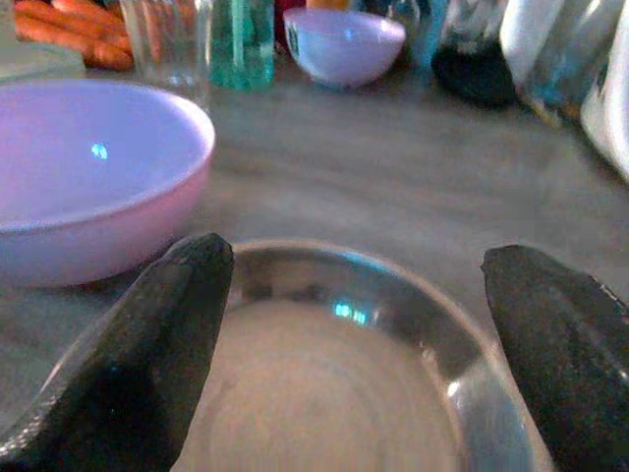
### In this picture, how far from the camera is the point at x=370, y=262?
Roughly 7.2 inches.

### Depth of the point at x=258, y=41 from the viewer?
Roughly 15.5 inches.

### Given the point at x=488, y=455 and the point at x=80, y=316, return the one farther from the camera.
The point at x=80, y=316.

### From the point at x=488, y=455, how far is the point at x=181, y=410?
Roughly 4.7 inches.

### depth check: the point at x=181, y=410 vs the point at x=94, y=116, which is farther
The point at x=94, y=116.

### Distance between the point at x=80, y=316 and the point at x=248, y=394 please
Roughly 3.4 inches.

